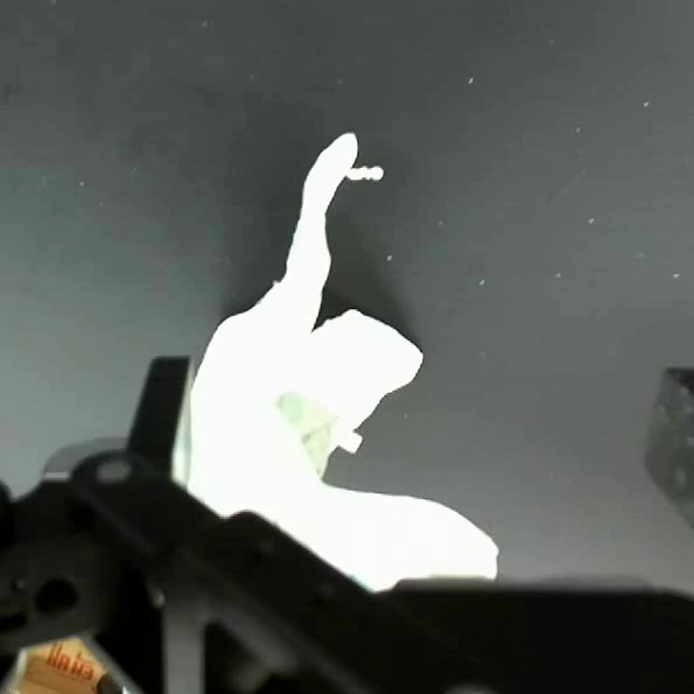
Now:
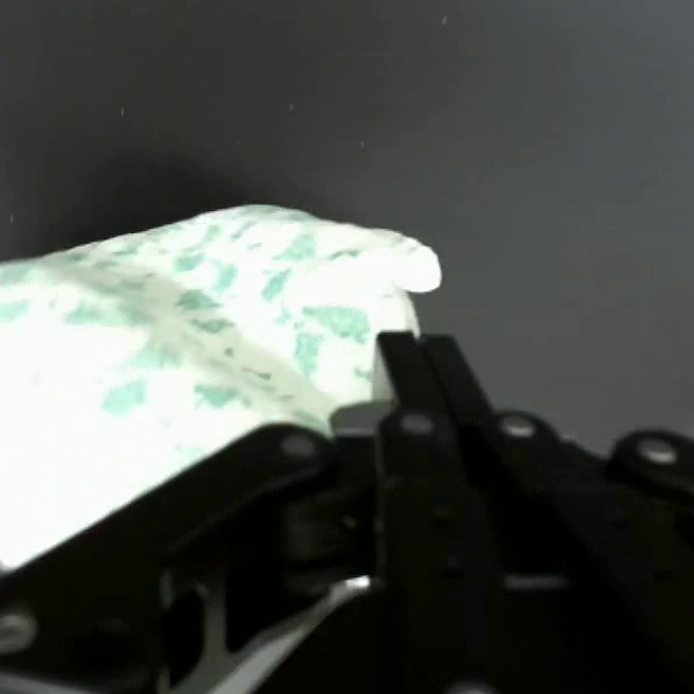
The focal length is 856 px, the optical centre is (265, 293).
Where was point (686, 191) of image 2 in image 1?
out of view
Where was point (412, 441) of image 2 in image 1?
on the gripper
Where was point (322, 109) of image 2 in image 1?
[680, 108]
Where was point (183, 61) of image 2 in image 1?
[551, 38]
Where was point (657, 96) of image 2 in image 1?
out of view
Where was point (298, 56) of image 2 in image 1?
[673, 51]
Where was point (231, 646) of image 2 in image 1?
on the gripper
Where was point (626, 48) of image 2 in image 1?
out of view
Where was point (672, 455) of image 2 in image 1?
on the gripper
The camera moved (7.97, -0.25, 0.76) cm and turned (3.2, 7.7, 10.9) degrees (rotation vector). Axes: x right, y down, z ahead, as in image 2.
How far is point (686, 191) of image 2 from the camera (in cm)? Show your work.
Match in image 1: out of view, so can't triangulate
Depth ≈ 39.0 cm
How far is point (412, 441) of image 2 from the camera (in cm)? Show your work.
Match in image 1: it moves with the camera, so can't triangulate
Depth ≈ 12.3 cm
